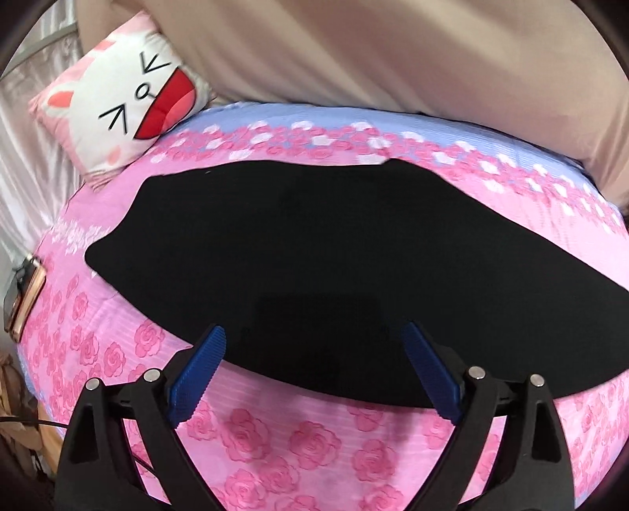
distance camera to point x=129, y=323 ... 17.9 cm
point x=268, y=271–point x=260, y=282 distance ... 1.1 cm
point x=268, y=271 range from camera ... 19.7 cm
point x=378, y=448 ↔ point x=200, y=261 distance ... 20.9 cm
distance to point x=213, y=151 minus distance to point x=274, y=266 ... 15.5 cm
point x=378, y=448 distance from lens ... 11.9 cm
point x=200, y=261 depth from viewpoint ... 20.5 cm
